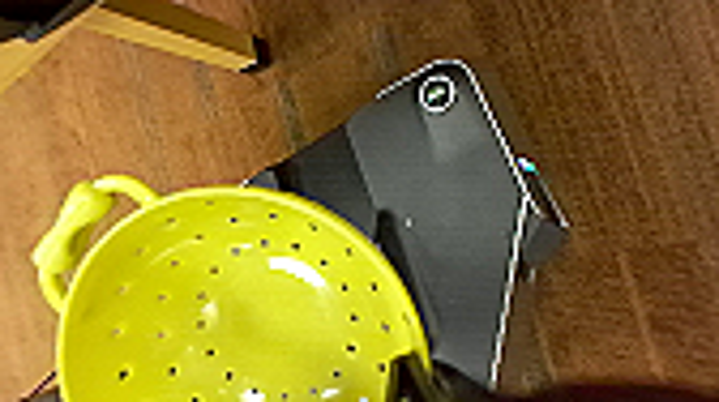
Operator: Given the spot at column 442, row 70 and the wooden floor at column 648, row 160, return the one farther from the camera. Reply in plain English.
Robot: Between the wooden floor at column 648, row 160 and the spot at column 442, row 70, the one that lies farther from the camera is the wooden floor at column 648, row 160.
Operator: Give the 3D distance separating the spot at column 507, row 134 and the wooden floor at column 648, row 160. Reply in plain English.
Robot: Taking depth into account, the spot at column 507, row 134 and the wooden floor at column 648, row 160 are 334 mm apart.
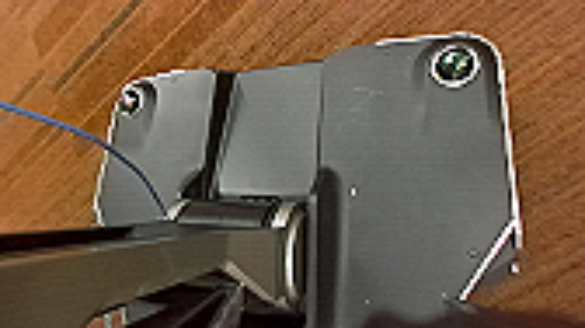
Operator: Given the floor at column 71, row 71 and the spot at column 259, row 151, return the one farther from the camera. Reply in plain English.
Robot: Between the spot at column 259, row 151 and the floor at column 71, row 71, the one that lies farther from the camera is the floor at column 71, row 71.
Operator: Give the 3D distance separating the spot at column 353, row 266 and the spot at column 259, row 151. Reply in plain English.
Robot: Taking depth into account, the spot at column 353, row 266 and the spot at column 259, row 151 are 230 mm apart.
